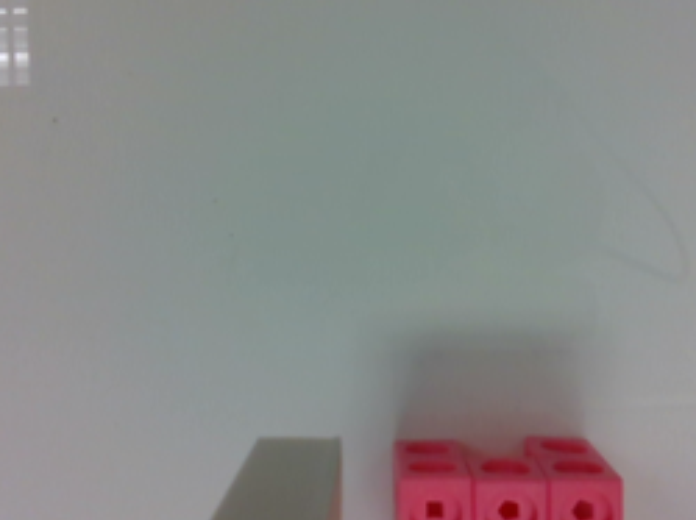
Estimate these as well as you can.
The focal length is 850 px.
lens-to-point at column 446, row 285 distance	0.26m
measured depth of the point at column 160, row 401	0.26m
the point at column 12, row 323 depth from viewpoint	0.26m
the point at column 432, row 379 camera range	0.26m
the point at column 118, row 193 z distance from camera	0.26m
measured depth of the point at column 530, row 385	0.26m
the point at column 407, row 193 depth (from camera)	0.26m
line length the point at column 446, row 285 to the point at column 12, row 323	0.13m
